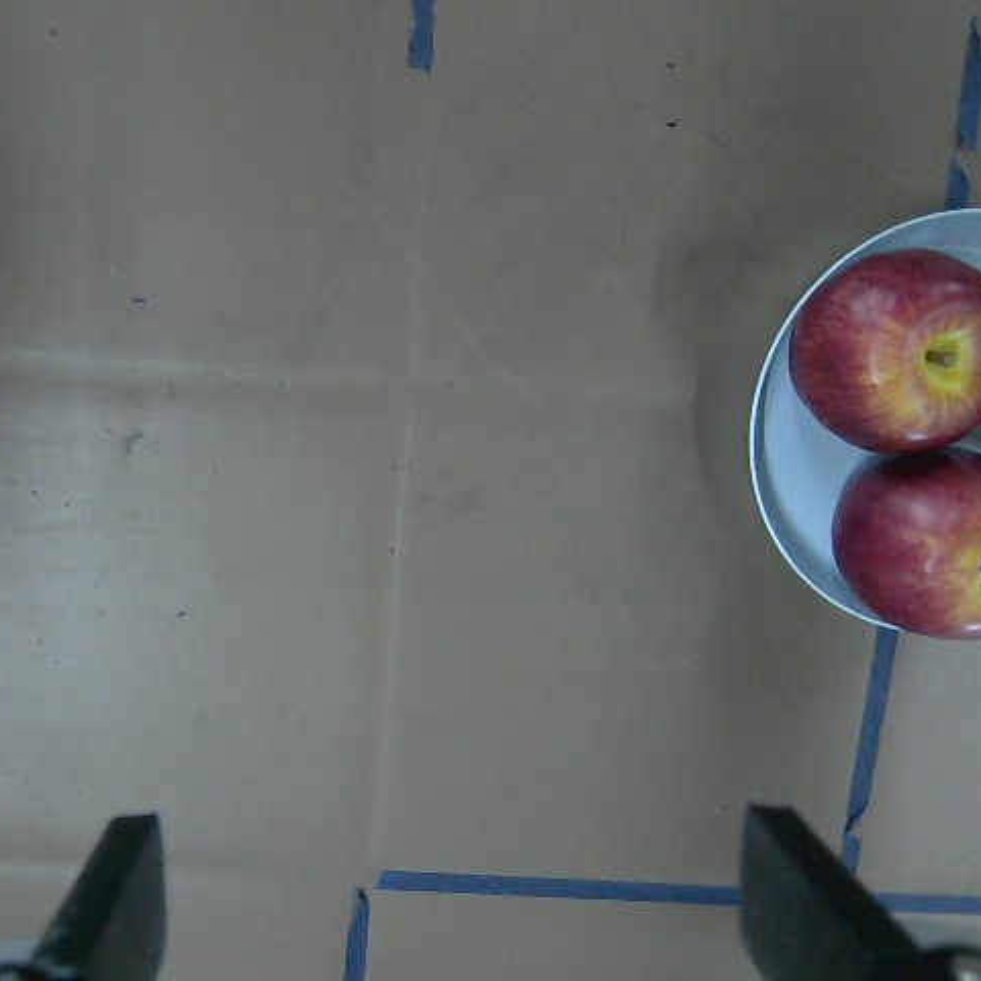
From the wrist cam's point of view, where is the plate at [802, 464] relative to the gripper's aim, horizontally and vertically?
A: left 6.7 inches, up 1.7 inches
B: right 6.7 inches, up 1.7 inches
C: right 6.7 inches, down 1.7 inches
D: left 6.7 inches, down 1.7 inches
=> B
What's the camera depth reading for the plate?
A: 27.5 inches
B: 46.3 inches
C: 9.7 inches
D: 16.3 inches
=> D
